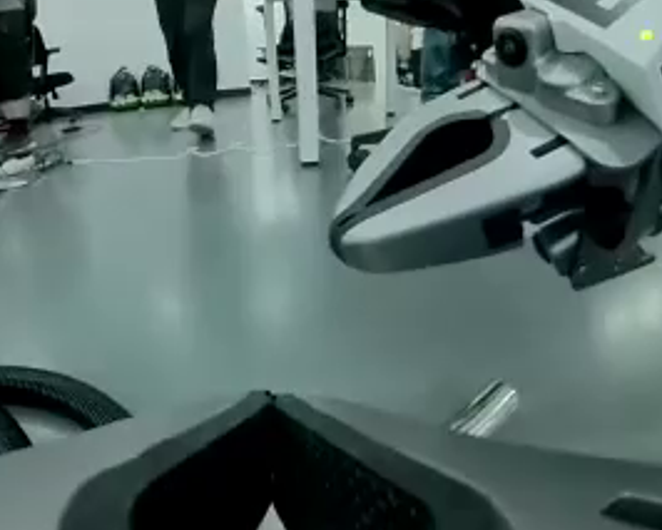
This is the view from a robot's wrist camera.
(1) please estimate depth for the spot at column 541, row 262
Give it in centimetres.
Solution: 62.6 cm.
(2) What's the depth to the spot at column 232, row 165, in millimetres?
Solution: 1172 mm.
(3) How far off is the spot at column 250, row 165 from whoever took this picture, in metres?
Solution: 1.167 m.
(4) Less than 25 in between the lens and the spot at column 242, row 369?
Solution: Yes.
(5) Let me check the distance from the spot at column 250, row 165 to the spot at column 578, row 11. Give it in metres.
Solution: 1.121 m.
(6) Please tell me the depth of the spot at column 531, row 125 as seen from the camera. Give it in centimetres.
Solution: 14.5 cm.
